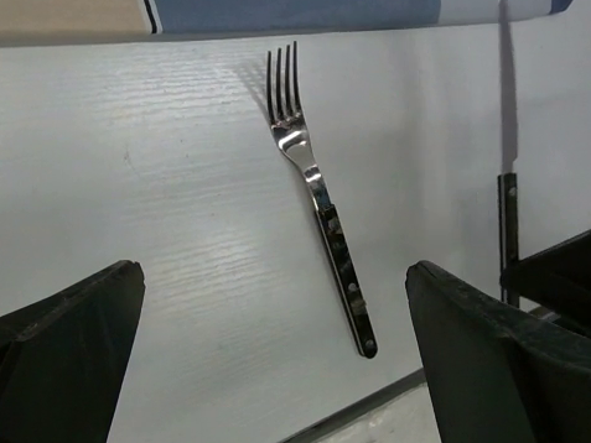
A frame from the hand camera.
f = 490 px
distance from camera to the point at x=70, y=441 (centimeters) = 10.2
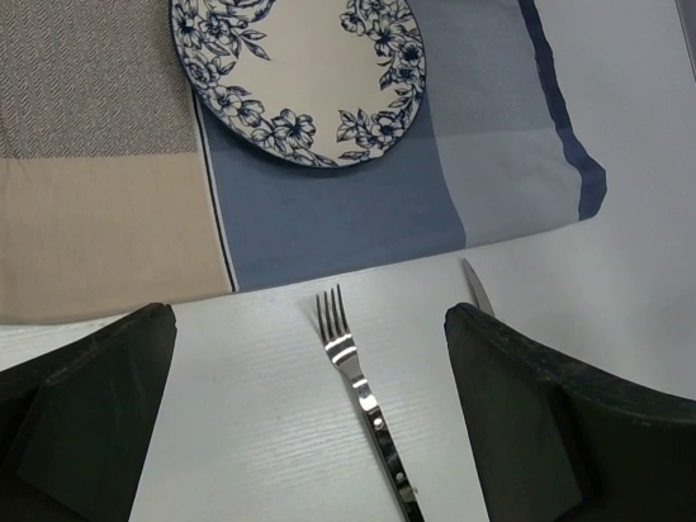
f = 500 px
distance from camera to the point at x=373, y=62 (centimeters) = 43.2
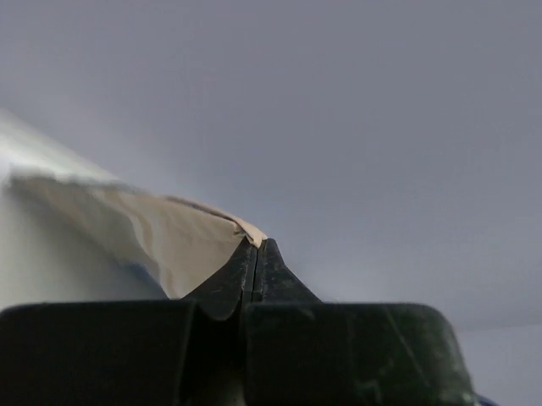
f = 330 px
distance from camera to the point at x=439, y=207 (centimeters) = 49.4
